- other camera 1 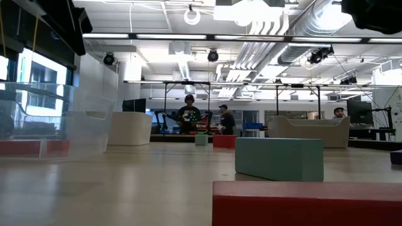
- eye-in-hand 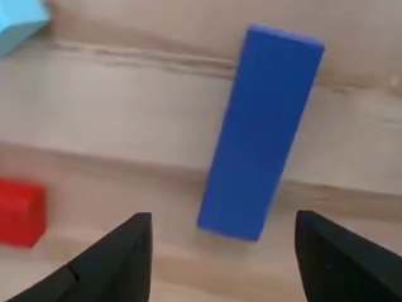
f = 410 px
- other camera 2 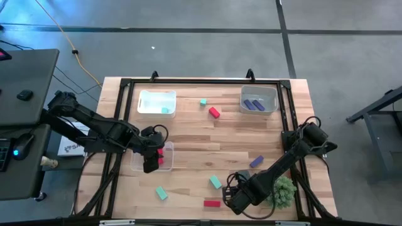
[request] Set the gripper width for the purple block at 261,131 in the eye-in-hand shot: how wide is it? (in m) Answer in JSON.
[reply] {"value_m": 0.026}
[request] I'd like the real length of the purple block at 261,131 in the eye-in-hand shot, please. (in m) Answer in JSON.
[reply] {"value_m": 0.081}
